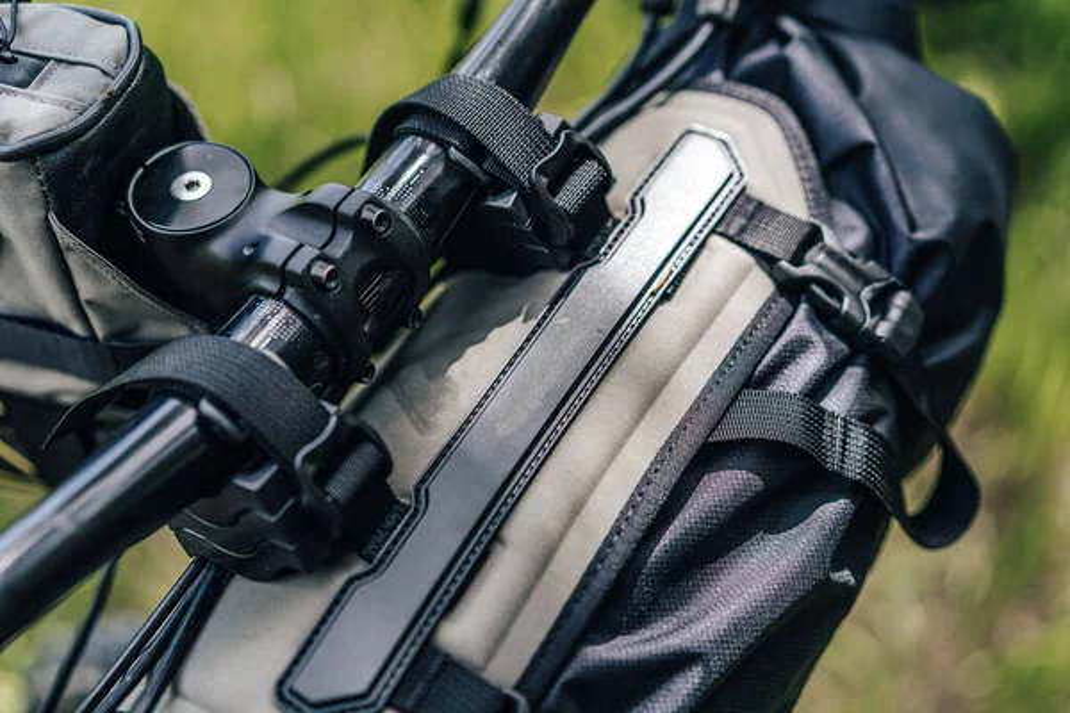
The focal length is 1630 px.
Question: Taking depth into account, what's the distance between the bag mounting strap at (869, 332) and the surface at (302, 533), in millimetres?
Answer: 205

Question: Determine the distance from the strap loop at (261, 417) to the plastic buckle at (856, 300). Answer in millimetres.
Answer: 212

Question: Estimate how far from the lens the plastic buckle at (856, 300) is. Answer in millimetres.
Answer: 552

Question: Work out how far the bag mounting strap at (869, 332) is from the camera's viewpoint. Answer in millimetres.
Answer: 550

